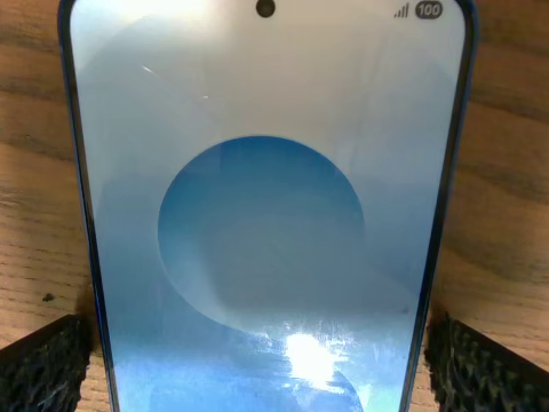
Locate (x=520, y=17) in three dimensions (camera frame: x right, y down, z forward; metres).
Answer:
(0.049, -0.038, 0.075)

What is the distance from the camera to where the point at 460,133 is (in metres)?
0.080

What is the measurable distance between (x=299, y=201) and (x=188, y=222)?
25mm

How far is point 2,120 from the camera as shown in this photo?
0.261 ft

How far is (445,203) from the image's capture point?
8.4 centimetres

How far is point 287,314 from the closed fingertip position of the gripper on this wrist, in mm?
12

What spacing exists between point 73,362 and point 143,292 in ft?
0.087

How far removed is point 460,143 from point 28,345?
0.331ft

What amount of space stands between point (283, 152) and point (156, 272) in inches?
1.59

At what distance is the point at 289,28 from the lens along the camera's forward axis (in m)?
0.070

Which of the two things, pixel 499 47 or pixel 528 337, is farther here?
pixel 528 337

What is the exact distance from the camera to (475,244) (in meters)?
0.090

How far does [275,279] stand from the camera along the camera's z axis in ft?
0.282

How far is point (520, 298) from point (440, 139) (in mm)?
49

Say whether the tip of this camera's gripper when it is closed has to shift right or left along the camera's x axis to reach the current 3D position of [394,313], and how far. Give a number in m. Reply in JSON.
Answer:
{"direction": "right", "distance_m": 0.033}

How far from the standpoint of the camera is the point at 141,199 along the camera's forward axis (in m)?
0.080

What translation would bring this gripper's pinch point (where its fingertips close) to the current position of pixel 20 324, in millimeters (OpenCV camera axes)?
(-64, -2, 1)

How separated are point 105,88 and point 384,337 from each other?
0.085 meters

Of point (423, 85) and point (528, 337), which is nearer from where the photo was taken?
point (423, 85)

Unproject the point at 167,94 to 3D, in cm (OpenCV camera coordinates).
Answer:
(-2.1, -2.2, 7.4)

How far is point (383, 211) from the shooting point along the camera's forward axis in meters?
0.083

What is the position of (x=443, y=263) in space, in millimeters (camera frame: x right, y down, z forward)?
(41, 14, 91)

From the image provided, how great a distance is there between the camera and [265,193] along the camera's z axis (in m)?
0.080

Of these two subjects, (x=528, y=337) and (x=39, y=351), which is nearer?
(x=39, y=351)
